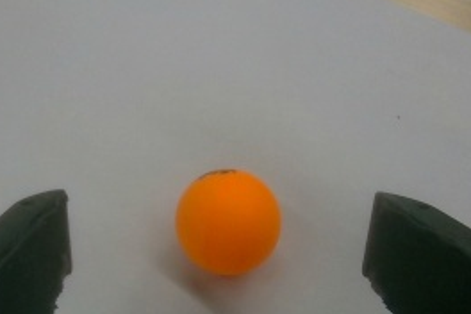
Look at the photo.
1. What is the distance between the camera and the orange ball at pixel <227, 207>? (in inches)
In camera coordinates, the orange ball at pixel <227, 207> has a depth of 5.5 inches.
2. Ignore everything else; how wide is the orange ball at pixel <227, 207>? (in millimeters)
Side to side, the width of the orange ball at pixel <227, 207> is about 37 millimeters.
